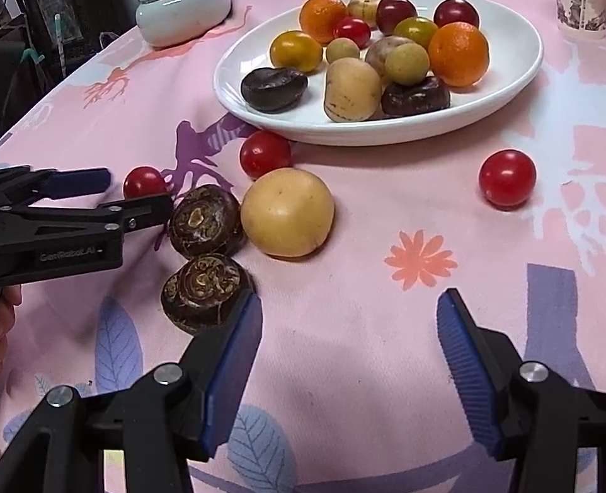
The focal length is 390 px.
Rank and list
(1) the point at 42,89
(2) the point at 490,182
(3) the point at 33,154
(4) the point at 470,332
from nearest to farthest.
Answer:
(4) the point at 470,332
(2) the point at 490,182
(3) the point at 33,154
(1) the point at 42,89

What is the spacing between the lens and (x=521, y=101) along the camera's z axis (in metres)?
0.217

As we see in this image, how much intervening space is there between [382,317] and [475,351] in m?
0.075

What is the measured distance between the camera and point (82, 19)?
3.698 feet

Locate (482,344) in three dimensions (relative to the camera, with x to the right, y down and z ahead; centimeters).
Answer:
(4.4, 2.6, 8.7)

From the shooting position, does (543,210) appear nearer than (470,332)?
No

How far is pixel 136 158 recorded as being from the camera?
11.38 inches

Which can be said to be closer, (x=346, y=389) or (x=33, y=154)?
(x=346, y=389)

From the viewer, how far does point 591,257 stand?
0.142 metres

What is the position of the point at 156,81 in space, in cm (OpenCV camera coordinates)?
(-16.5, -17.4, 37.5)

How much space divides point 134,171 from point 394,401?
206 millimetres

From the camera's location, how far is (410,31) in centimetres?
24.1

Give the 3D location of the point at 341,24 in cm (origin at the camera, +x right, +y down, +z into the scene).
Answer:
(2.9, -18.9, 29.2)

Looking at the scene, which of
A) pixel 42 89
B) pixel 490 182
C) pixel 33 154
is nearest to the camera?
pixel 490 182

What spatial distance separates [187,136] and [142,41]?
1.218ft

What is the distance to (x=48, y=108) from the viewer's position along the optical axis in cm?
42.5

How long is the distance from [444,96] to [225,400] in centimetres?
19.4

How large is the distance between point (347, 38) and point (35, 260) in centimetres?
28.4

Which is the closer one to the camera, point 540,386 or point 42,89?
point 540,386

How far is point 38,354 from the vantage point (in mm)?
195

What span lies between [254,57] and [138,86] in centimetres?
15.9

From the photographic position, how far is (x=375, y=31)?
322 mm

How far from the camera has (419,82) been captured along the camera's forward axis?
0.203 meters
